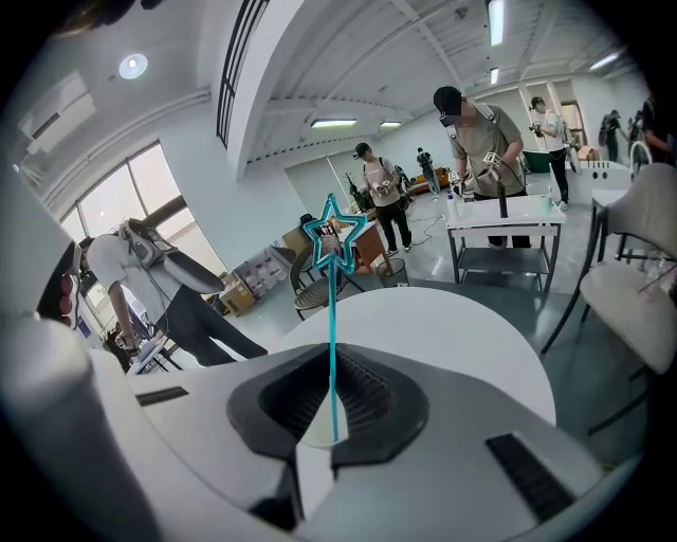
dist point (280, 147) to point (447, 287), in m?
Roughly 4.392 metres.
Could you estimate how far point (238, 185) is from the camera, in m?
I'd estimate 3.162 metres.
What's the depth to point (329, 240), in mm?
Depth: 1179 millimetres.
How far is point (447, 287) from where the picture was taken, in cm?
108.5 centimetres.
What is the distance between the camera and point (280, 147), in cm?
The camera is 326.7 centimetres from point (280, 147).
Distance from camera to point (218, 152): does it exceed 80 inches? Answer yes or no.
yes
